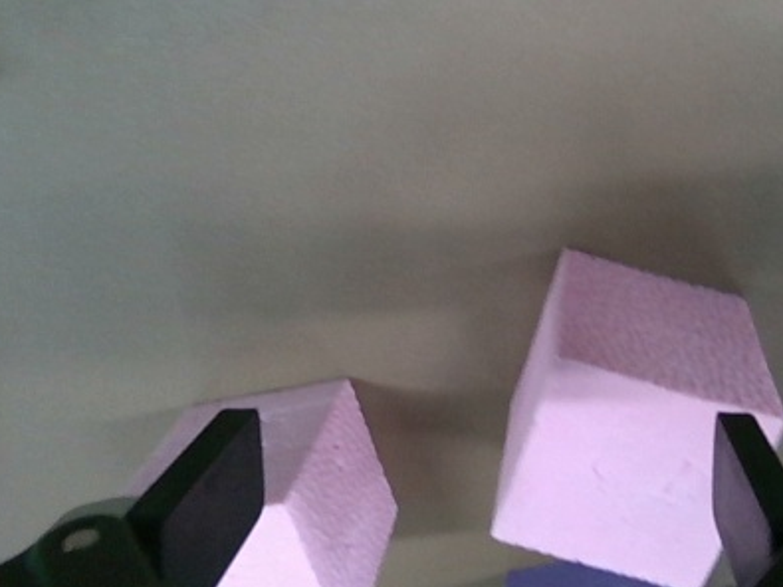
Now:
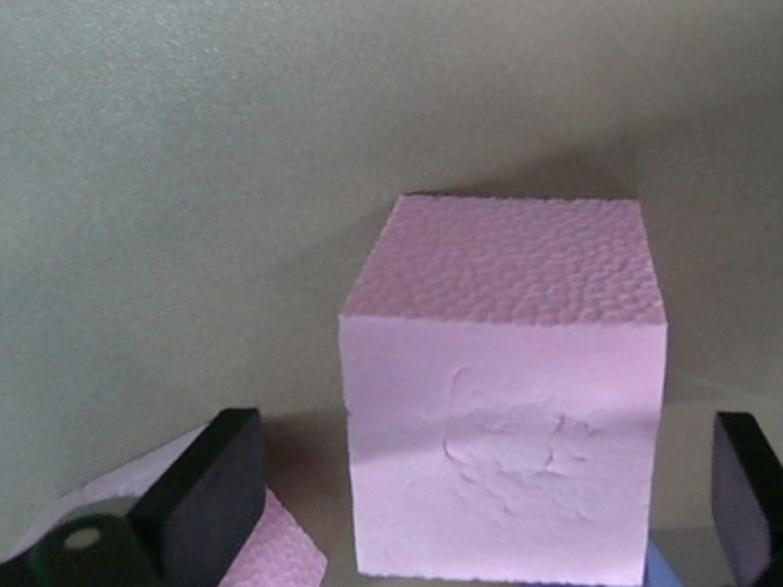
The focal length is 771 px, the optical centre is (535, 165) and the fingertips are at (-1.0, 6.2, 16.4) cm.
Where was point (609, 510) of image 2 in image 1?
[695, 537]
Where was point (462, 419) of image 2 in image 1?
[615, 447]
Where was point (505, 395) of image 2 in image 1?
[652, 438]
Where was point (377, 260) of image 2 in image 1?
[567, 310]
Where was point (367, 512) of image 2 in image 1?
[518, 495]
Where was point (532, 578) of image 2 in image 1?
[611, 567]
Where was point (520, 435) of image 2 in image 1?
[652, 468]
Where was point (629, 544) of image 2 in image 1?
[698, 564]
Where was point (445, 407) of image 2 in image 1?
[605, 436]
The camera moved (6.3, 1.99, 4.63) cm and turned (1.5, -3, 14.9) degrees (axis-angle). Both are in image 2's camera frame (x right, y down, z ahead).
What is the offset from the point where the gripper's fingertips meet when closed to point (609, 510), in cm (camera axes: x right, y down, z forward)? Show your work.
Match in image 1: (695, 537)
Lens distortion: small
With the camera's turn undone = (695, 537) rotated by (-1.5, 3, -14.9) degrees = (836, 507)
Shift in x = 836 - 609 = 227 px
Pixels from centre = 836 - 535 = 301 px
Depth = (focal length * move right - pixels from centre * move ahead) / shift = (771 * 6.3 - 301 * 4.63) / 227 = (4857.3 - 1393.63) / 227 = 3463.67 / 227 = 15.3 cm
Right of the camera = (x - centre x) * depth / focal length = (609 - 535) * 15.3 / 771 = 1.5 cm
Down from the camera = (y - centre y) * depth / focal length = (510 - 165) * 15.3 / 771 = 6.8 cm
From the fingertips = (right, down, depth) - fingertips = (1.5, 6.8, 15.3) - (-1.0, 6.2, 16.4) = (2.5, 0.6, -1.1) cm
Between the fingers? maybe
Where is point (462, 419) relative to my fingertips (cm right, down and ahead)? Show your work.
Match in image 1: (615, 447)
Lens distortion: small
With the camera's turn undone = (615, 447) rotated by (-1.5, 3, -14.9) degrees = (731, 437)
Shift in x = 731 - 462 = 269 px
Pixels from centre = 731 - 535 = 196 px
Depth = (focal length * move right - pixels from centre * move ahead) / shift = (771 * 6.3 - 196 * 4.63) / 269 = (4857.3 - 907.48) / 269 = 3949.82 / 269 = 14.7 cm
Right of the camera = (x - centre x) * depth / focal length = (462 - 535) * 14.7 / 771 = -1.4 cm
Down from the camera = (y - centre y) * depth / focal length = (419 - 165) * 14.7 / 771 = 4.8 cm
From the fingertips = (right, down, depth) - fingertips = (-1.4, 4.8, 14.7) - (-1.0, 6.2, 16.4) = (-0.4, -1.4, -1.7) cm
Between the fingers? maybe
